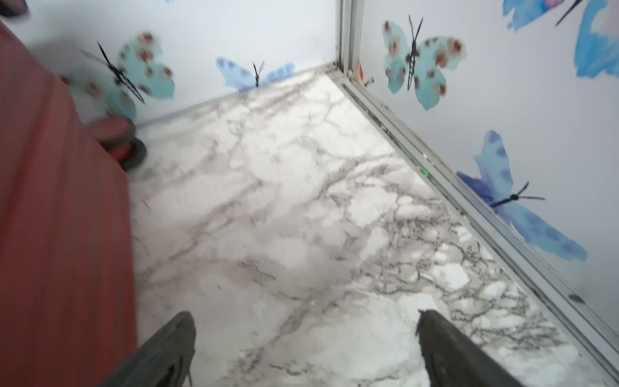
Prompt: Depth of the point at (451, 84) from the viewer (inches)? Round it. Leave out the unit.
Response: 12

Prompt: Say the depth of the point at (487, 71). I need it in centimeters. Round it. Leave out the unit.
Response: 26

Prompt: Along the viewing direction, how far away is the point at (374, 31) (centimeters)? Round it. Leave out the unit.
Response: 39

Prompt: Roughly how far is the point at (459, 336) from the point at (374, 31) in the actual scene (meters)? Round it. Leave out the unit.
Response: 0.43

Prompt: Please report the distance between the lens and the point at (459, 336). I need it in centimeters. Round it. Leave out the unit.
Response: 8

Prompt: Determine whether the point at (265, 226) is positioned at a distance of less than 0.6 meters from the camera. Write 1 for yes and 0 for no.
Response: 1

